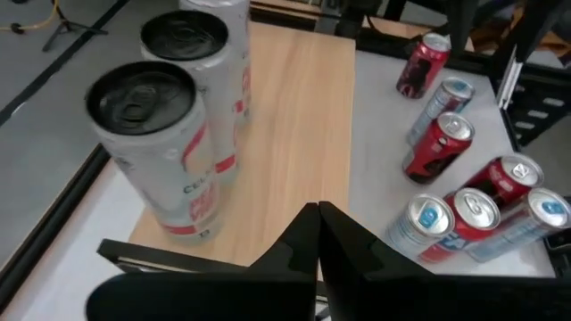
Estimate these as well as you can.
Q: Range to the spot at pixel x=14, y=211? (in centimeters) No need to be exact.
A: Roughly 125cm.
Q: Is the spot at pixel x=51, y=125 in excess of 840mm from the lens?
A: Yes.
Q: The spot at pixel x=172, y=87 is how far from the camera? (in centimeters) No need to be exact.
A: Roughly 15cm.
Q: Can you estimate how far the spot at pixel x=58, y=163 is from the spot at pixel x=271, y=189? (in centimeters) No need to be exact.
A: Roughly 157cm.
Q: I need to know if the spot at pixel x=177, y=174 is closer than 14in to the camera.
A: Yes.
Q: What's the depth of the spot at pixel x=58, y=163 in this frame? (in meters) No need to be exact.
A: Roughly 1.40m.
